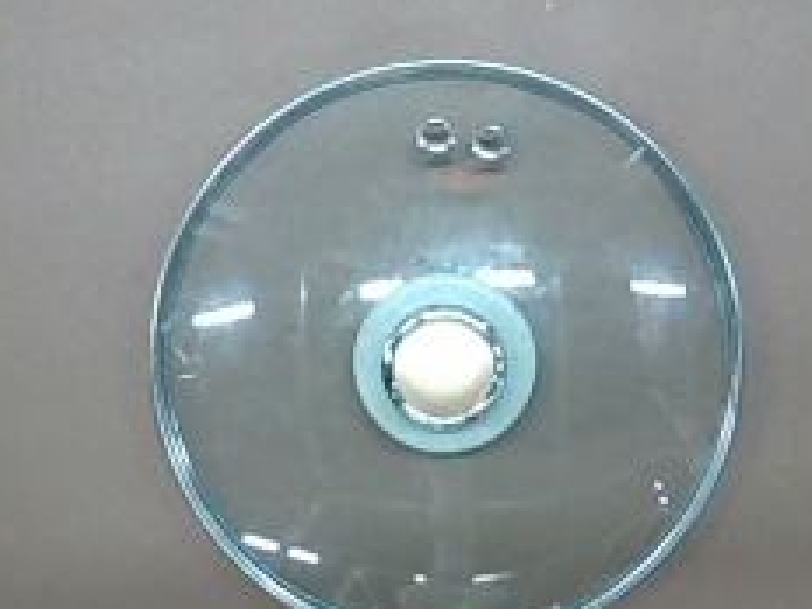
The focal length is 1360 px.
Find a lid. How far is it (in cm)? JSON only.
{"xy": [449, 323], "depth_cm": 50.2}
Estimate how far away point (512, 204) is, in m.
0.54
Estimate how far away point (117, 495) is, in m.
0.56
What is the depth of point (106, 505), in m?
0.56
